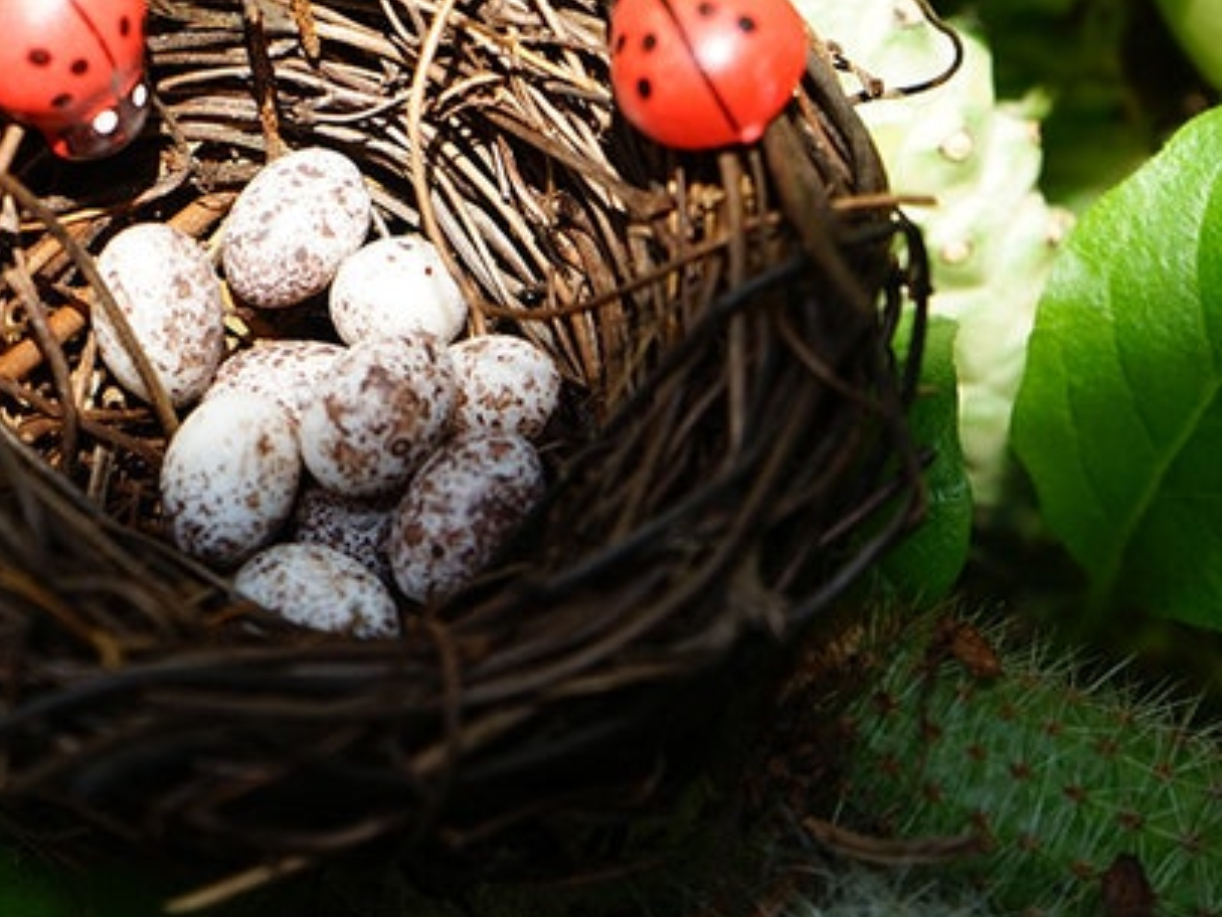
The distance from the camera to the spot at column 1060, row 885 comes out to 230 mm.
The estimated depth of the speckled egg @ column 161, row 312 from the camera is 257 mm.
In camera coordinates, the spot at column 954, row 806 has a depth of 232 mm.
The picture puts the spot at column 484, row 70 at a depth of 255 mm.
From where the picture was taken, the spot at column 677, row 194 is about 236 mm away.
